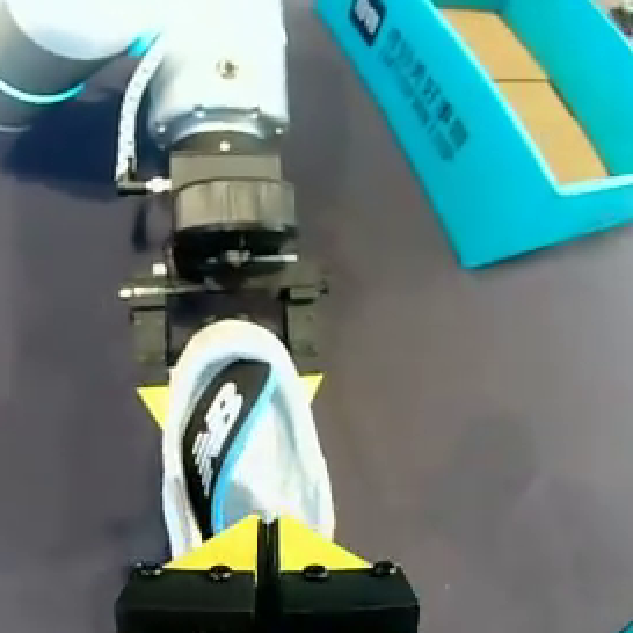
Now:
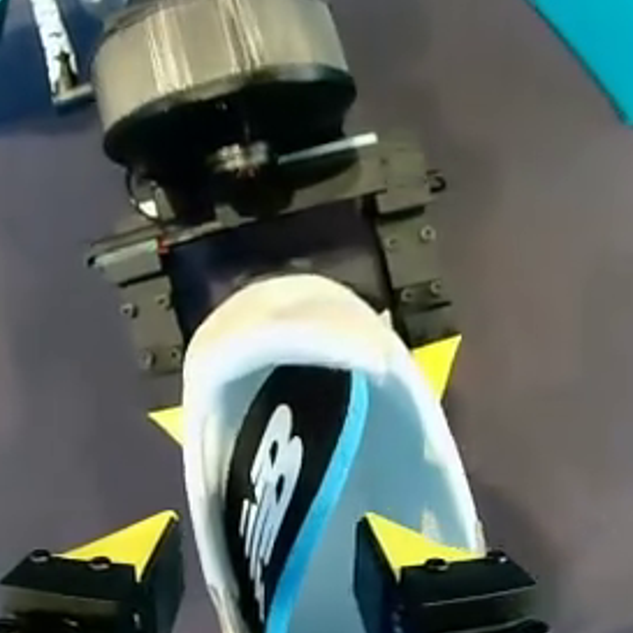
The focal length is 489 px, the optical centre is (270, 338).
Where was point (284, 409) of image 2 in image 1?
[230, 384]
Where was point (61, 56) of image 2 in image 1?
[129, 158]
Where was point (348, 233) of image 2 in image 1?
[266, 307]
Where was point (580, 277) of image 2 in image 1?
[408, 359]
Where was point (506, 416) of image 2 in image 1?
[348, 437]
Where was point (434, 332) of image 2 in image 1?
[309, 369]
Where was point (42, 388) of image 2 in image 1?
[35, 372]
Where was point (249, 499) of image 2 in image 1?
[202, 431]
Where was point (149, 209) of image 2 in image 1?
[161, 268]
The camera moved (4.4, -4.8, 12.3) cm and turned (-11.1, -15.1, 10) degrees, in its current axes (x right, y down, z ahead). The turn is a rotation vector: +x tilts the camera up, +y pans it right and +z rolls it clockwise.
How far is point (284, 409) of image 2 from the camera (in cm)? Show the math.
In image 1: (230, 384)
Lens distortion: small
With the camera's turn undone = (230, 384) rotated by (11.1, 15.1, -10) degrees = (360, 284)
Parallax in y = 284 − 409 = -125 px
Pixels from centre = 284 − 338 = -54 px
Depth = (focal length × move down − pixels from centre × move ahead) / parallax = (489 × (-4.8) − (-54) × 12.3) / (-125) = (-2347.2 − (-664.2)) / (-125) = -1683 / (-125) = 13.5 cm
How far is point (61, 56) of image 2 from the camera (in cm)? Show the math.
In image 1: (129, 158)
Lens distortion: too large to triangulate
Depth by eye ≈ 16.1 cm
